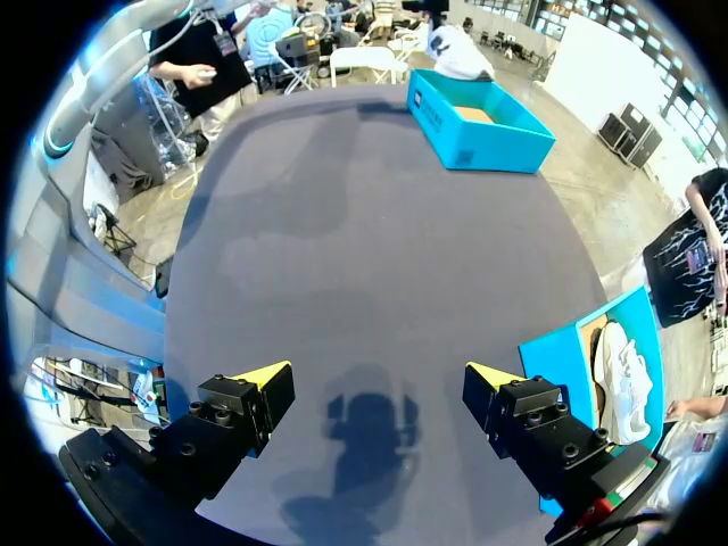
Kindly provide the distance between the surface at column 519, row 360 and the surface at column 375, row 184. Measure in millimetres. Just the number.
432
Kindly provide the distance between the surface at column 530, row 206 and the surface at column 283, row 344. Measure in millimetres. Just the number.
599
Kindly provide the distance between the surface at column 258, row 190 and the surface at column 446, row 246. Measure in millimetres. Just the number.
414
